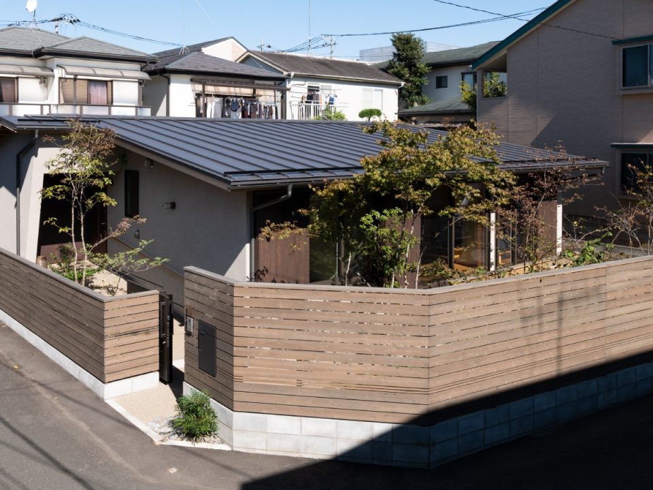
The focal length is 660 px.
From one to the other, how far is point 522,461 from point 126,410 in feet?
16.9

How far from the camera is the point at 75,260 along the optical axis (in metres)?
12.0

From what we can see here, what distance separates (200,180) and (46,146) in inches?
164

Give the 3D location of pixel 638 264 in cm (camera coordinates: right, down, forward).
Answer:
(445, 28, 945)

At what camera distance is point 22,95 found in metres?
29.0

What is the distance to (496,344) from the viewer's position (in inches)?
314

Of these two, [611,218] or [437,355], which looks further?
[611,218]

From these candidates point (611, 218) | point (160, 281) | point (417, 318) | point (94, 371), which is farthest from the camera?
point (611, 218)

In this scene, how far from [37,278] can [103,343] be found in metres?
2.70

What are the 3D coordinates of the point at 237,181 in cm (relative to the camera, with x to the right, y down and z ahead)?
(-134, -95, 989)

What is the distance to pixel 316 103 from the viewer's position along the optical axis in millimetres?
36750

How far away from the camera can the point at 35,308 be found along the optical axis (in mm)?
11242

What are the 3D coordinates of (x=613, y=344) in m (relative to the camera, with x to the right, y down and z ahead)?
(4.03, 1.40, 9.28)

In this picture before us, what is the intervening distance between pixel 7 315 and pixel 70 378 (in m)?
3.39

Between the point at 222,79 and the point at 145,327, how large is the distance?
80.5ft

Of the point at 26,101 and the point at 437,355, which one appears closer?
the point at 437,355

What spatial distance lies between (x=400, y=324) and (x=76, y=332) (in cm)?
521

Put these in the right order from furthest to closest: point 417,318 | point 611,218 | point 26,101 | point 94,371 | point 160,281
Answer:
point 26,101 → point 611,218 → point 160,281 → point 94,371 → point 417,318

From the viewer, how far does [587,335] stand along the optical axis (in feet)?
29.3

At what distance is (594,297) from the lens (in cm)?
893

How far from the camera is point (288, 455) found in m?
7.77

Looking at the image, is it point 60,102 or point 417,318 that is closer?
point 417,318

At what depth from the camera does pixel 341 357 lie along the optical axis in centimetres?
756
